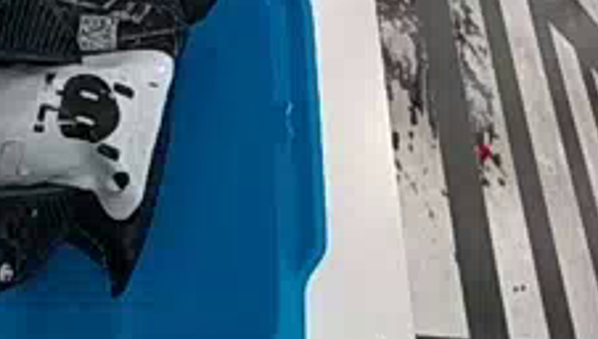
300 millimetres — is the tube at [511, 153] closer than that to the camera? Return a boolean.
Tube not visible.
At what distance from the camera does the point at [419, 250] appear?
About 1768 millimetres.
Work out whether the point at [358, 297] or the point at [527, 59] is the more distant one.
The point at [527, 59].
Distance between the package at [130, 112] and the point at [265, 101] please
About 57 millimetres.
